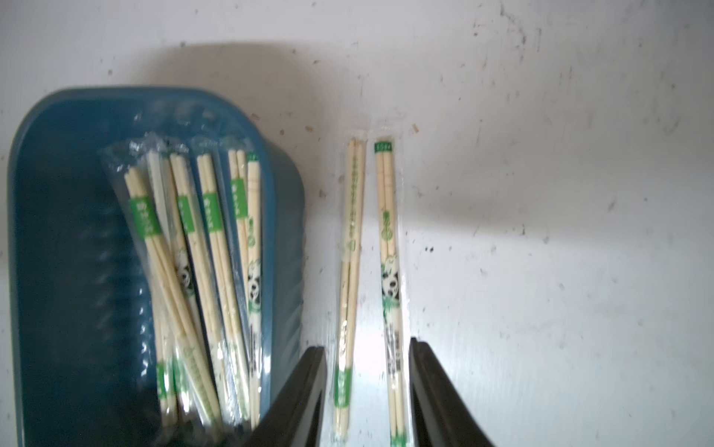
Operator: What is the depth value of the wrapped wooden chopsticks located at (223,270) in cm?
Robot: about 18.5 centimeters
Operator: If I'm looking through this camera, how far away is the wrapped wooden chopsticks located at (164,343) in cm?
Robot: about 19.5 centimeters
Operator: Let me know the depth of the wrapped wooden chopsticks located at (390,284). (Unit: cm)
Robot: about 17.2 centimeters
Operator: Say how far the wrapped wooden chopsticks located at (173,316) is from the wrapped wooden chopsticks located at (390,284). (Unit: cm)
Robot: about 16.6 centimeters
